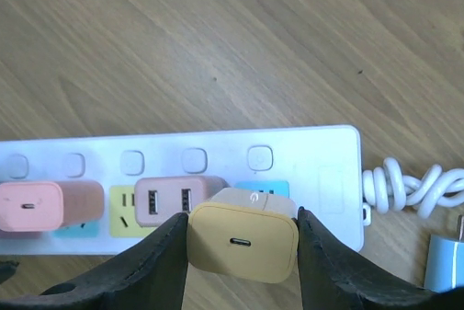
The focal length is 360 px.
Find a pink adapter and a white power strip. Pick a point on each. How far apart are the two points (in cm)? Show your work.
Pink adapter: at (27, 206), depth ≈ 19.9 cm
White power strip: at (316, 160), depth ≈ 22.0 cm
Offset across the image ≈ 16.5 cm
Depth offset = 22.0 - 19.9 = 2.1 cm
Total distance = sqrt(offset across the image^2 + depth offset^2) = sqrt(16.5^2 + 2.1^2) = 16.6 cm
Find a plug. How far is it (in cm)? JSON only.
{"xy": [459, 262], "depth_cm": 21.1}
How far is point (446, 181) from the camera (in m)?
0.206
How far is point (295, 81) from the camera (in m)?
0.253
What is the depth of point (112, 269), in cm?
8.8
